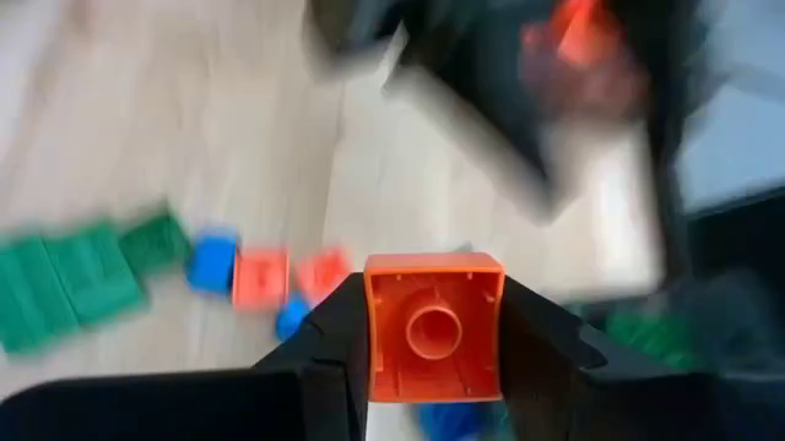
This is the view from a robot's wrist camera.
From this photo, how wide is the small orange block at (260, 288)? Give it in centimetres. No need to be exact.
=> 3
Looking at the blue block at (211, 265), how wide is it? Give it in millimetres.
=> 24
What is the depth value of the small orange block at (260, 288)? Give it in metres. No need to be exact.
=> 0.24
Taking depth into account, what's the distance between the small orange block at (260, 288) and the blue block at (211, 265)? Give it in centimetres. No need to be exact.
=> 3
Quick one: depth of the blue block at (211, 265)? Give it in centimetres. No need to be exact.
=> 23
